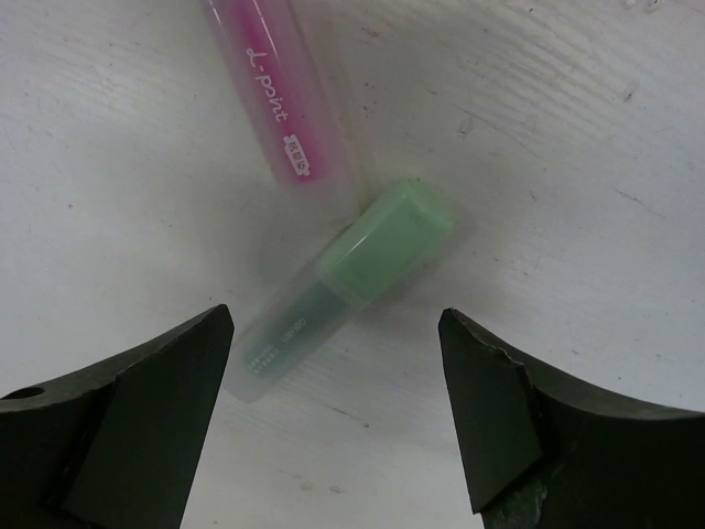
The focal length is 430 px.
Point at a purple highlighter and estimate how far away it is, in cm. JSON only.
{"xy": [258, 33], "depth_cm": 11.8}
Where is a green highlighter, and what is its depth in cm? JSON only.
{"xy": [400, 231], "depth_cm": 13.8}
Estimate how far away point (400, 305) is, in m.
0.17
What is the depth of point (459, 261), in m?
0.15
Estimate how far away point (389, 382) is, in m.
0.18
